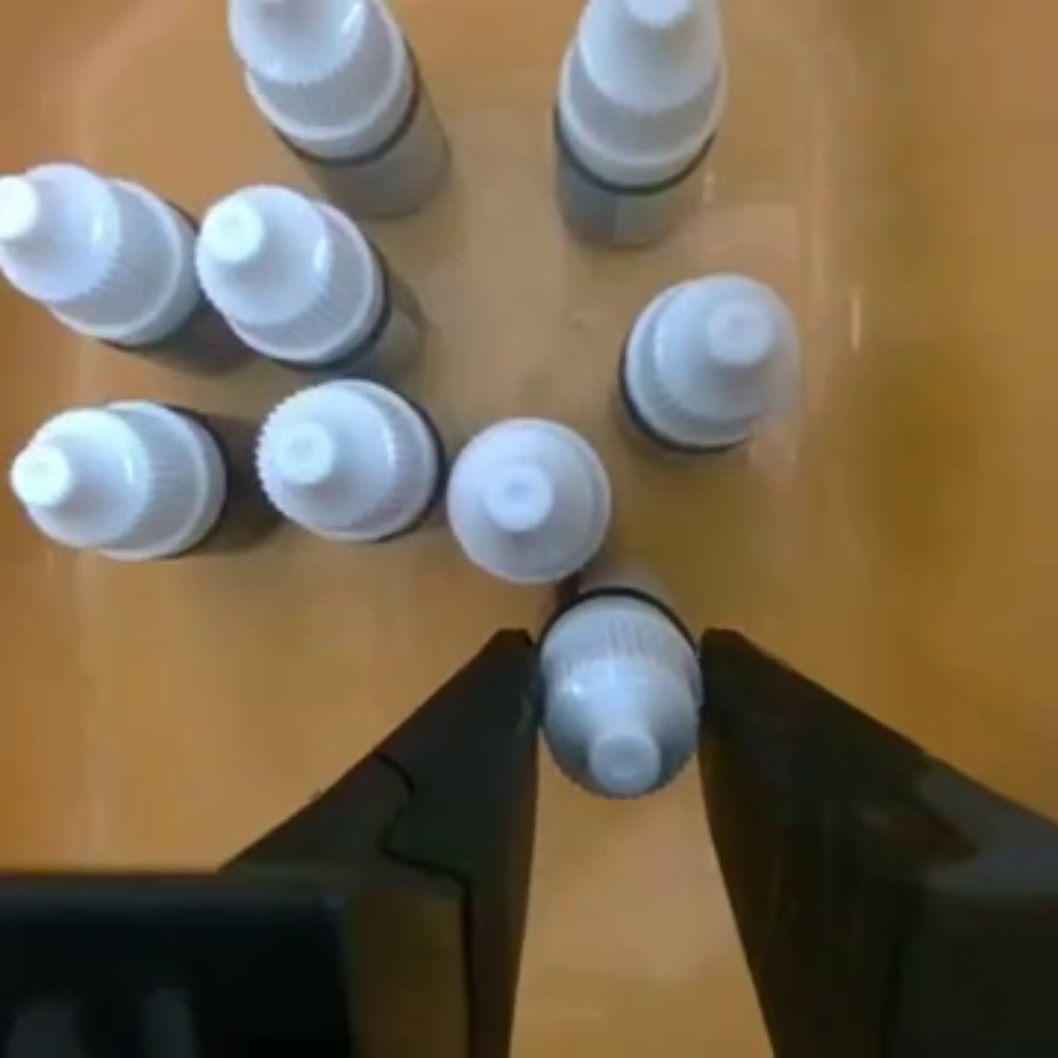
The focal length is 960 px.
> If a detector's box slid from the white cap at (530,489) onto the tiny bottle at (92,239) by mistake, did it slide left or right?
left
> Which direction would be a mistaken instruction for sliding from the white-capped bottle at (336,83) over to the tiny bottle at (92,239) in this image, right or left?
right
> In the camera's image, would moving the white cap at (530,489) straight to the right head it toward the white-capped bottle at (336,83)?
no
